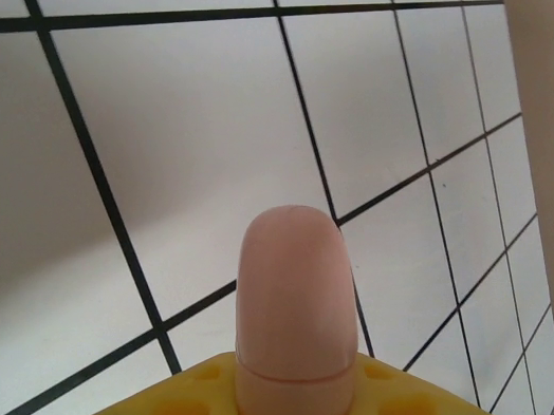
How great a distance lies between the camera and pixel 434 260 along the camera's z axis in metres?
0.27

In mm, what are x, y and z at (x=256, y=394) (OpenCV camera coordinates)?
(-3, 30, 65)

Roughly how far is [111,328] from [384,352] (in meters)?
0.15

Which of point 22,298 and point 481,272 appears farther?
point 481,272

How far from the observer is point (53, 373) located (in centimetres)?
11.7

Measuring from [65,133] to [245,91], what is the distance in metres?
0.07

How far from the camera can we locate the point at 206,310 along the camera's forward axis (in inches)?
6.00

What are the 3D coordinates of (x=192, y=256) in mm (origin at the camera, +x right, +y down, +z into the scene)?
(-30, 18, 150)

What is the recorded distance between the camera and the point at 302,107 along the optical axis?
0.636 feet

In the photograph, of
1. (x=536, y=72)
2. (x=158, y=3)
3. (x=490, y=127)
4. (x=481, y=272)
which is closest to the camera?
(x=158, y=3)

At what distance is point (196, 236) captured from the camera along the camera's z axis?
5.98 inches

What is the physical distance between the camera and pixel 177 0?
0.501ft

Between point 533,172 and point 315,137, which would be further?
point 533,172

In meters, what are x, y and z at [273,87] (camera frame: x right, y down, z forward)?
(-0.002, -0.052, 0.182)

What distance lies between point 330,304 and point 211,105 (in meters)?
0.11

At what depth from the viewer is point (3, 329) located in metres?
0.11

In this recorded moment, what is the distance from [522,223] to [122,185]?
37.4cm

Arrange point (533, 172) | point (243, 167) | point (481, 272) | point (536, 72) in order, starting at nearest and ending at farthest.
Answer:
point (243, 167) → point (481, 272) → point (536, 72) → point (533, 172)

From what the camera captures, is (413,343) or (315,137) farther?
(413,343)

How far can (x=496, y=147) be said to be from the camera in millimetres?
349

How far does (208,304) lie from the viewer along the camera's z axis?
6.04 inches

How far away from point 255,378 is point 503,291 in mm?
343

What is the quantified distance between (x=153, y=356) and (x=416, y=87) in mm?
219
